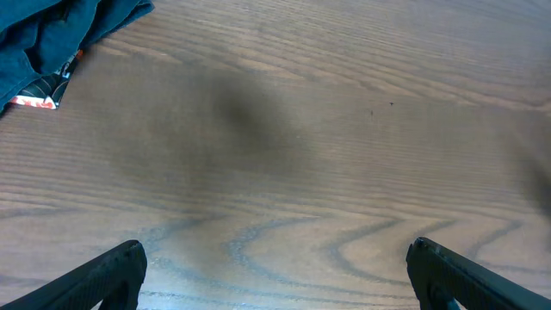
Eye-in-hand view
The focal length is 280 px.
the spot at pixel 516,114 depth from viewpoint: 45.0 cm
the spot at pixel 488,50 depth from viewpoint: 48.0 cm
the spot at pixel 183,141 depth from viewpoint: 31.5 cm
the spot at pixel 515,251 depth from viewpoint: 37.3 cm
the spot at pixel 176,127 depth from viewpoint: 31.7 cm
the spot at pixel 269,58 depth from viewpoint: 37.3 cm
